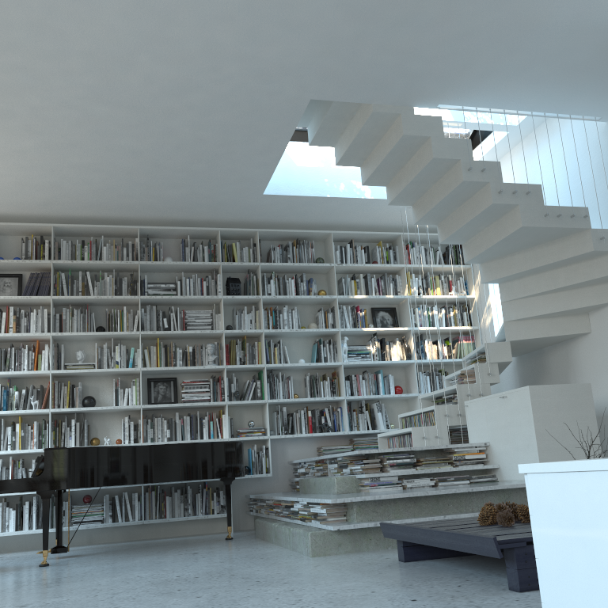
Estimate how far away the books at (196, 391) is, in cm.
722.4
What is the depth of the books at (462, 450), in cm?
561.6
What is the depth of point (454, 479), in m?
5.39
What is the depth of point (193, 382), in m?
7.24
